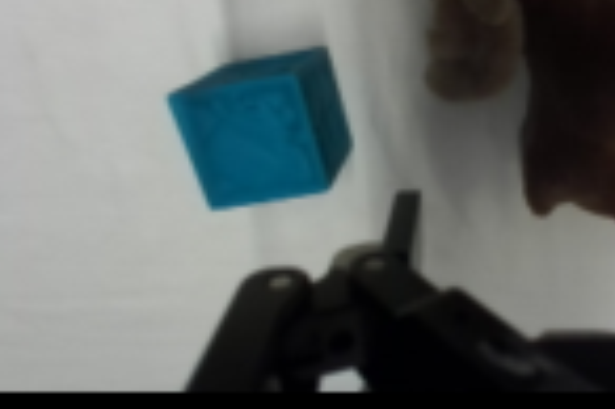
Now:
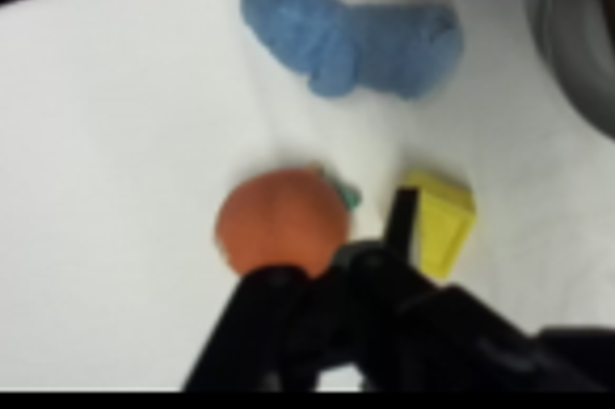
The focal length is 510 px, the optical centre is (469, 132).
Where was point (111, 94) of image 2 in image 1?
out of view
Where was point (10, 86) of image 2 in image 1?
out of view
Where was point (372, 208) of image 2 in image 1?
out of view
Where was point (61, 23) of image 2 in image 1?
out of view
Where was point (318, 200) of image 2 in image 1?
out of view
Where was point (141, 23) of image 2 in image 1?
out of view
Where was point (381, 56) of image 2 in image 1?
out of view
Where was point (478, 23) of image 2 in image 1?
out of view
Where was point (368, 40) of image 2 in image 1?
out of view
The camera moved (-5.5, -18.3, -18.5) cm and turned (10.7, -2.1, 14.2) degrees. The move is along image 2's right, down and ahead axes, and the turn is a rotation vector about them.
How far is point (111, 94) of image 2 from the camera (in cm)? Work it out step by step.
Same point in image 1: out of view, so can't triangulate
Depth by eye ≈ 39.3 cm
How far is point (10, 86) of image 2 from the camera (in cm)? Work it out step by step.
Same point in image 1: out of view, so can't triangulate
Depth by eye ≈ 38.9 cm
